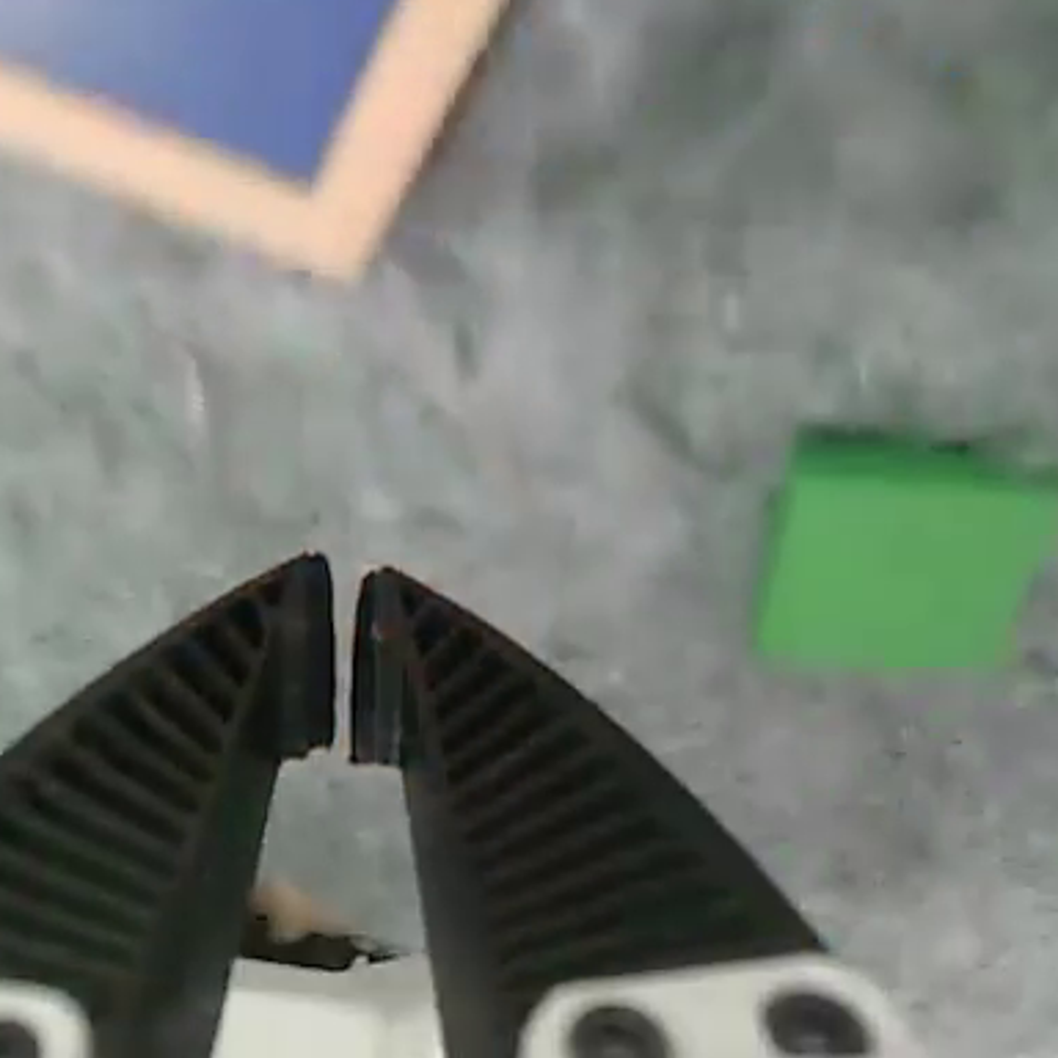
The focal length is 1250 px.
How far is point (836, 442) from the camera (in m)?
0.174
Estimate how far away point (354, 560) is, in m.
0.199
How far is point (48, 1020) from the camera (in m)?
0.072
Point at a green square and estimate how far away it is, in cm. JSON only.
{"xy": [910, 546], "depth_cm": 17.4}
